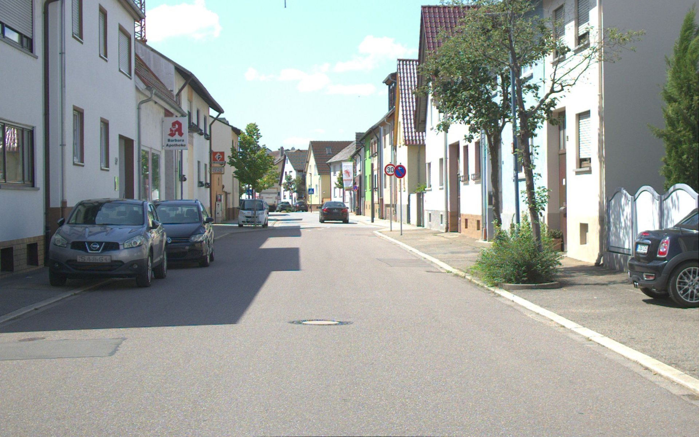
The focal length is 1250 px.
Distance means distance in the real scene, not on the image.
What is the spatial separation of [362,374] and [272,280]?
12.5 meters

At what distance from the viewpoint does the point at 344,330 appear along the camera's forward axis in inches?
562

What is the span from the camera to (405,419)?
8508mm

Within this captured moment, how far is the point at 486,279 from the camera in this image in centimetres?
2328

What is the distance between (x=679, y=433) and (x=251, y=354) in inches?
193

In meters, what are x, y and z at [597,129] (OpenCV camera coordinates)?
(5.56, -1.86, 27.68)

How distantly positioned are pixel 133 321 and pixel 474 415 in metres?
7.75

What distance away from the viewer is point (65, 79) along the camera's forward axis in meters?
27.4

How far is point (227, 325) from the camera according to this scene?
1487cm

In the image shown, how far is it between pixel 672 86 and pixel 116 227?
11.6 metres

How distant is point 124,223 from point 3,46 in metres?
3.93

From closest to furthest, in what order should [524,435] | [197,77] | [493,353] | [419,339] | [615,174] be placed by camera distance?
[524,435] < [493,353] < [419,339] < [615,174] < [197,77]

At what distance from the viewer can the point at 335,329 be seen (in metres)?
14.3

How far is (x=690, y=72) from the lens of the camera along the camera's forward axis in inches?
954

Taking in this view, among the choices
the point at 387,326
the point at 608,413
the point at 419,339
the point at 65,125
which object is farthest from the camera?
the point at 65,125

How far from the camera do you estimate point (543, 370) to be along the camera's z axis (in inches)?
436

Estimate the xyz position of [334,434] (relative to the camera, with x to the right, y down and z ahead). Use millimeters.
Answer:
(-80, 1412, 8033)

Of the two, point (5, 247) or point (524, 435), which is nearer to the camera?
point (524, 435)

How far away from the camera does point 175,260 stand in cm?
2504

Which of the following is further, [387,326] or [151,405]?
[387,326]

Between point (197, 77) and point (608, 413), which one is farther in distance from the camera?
point (197, 77)

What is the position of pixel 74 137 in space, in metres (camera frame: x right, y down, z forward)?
(-6.04, -1.67, 27.57)

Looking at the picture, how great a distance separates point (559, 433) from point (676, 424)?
1.02 m
